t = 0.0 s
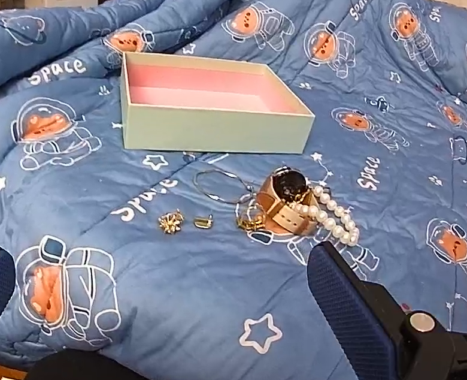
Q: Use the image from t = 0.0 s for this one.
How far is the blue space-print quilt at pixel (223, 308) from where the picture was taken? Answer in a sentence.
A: The z-distance from the camera to the blue space-print quilt at pixel (223, 308) is 228 mm.
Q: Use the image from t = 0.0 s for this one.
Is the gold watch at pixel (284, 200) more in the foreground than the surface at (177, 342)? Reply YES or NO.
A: NO
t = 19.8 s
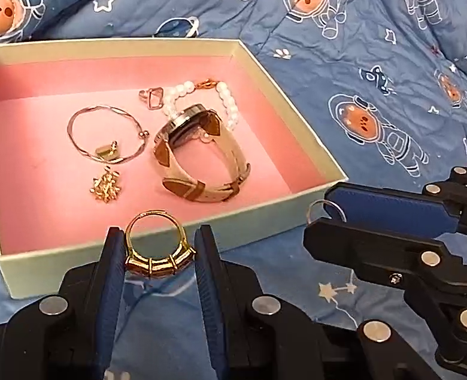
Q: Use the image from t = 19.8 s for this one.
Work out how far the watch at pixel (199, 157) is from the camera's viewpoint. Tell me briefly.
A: The depth of the watch at pixel (199, 157) is 258 mm.
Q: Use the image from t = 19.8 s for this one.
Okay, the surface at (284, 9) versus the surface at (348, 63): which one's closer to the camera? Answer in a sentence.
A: Of the surface at (284, 9) and the surface at (348, 63), the lower depth value goes to the surface at (284, 9).
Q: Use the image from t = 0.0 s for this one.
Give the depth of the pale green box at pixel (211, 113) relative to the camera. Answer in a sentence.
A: Along the camera's viewing axis, the pale green box at pixel (211, 113) is 347 mm out.
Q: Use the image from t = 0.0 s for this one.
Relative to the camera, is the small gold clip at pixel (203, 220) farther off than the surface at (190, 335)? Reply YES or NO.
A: YES
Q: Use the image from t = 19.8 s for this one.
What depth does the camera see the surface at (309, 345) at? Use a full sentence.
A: The distance from the camera to the surface at (309, 345) comes out to 73 mm.
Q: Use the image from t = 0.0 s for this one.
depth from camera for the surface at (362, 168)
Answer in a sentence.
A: Along the camera's viewing axis, the surface at (362, 168) is 413 mm out.
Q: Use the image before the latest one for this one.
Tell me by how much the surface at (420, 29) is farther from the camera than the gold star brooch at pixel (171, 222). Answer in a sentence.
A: Measured from the camera, the surface at (420, 29) sits behind the gold star brooch at pixel (171, 222) by 320 mm.
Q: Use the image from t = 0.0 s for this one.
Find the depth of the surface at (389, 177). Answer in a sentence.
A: Along the camera's viewing axis, the surface at (389, 177) is 409 mm out.
